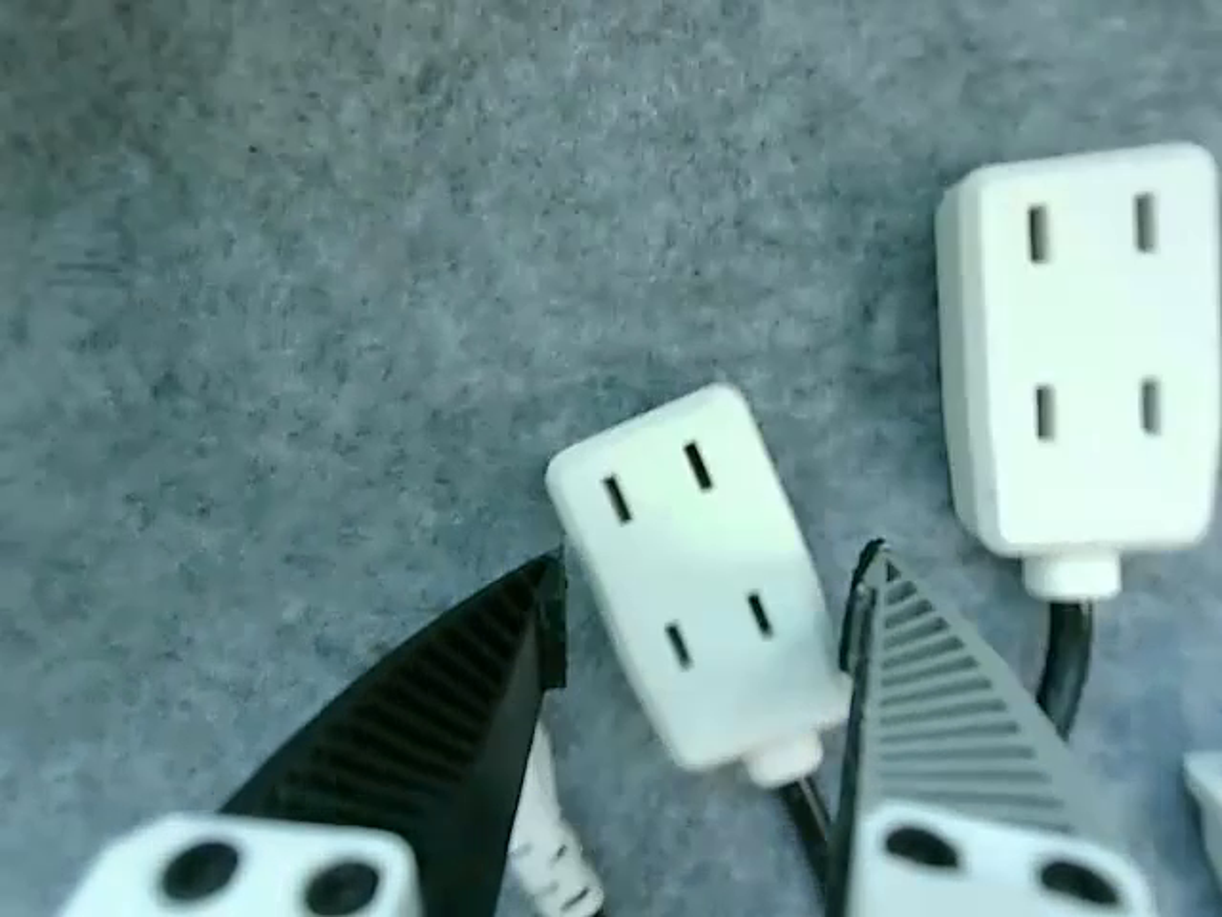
[request] The white outlet socket at (669, 518): how long?
[reply] 5.9 centimeters
[request] What does the white outlet socket at (669, 518) measure across?
[reply] 3.1 centimeters
[request] What depth would a depth sensor at the camera report for the white outlet socket at (669, 518)?
[reply] 12.2 centimeters
